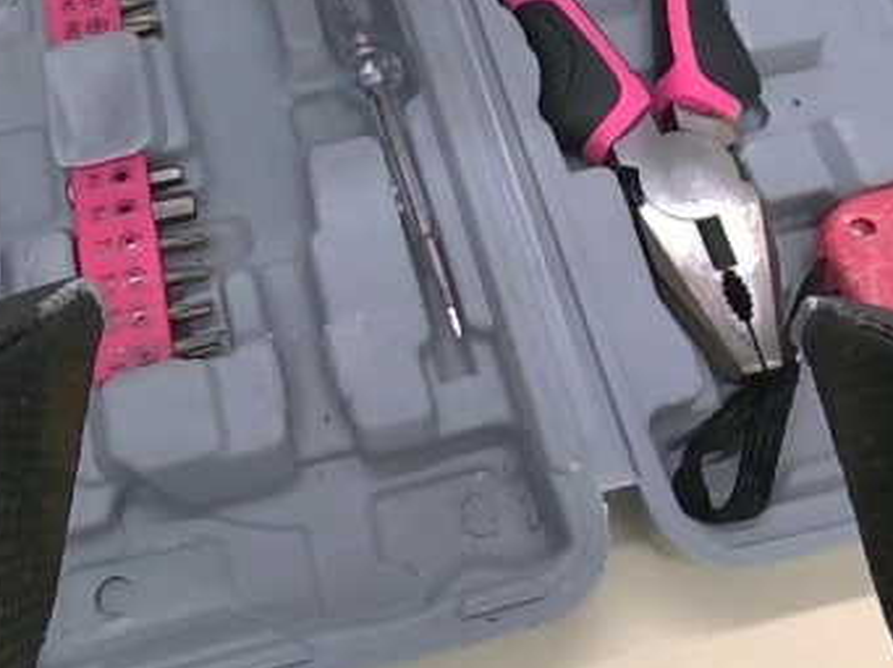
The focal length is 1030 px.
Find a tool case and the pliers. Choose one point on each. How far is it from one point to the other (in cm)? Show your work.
Tool case: at (357, 491), depth: about 19.7 cm
Pliers: at (666, 134), depth: about 21.6 cm
Gap across the image: about 9.6 cm
Depth gap = 21.6 - 19.7 = 1.9 cm
Straight-line distance = sqrt(gap across the image^2 + depth gap^2) = sqrt(9.6^2 + 1.9^2) = 9.8 cm
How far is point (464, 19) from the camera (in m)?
0.23
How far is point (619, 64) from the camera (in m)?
0.22
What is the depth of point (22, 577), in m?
0.08
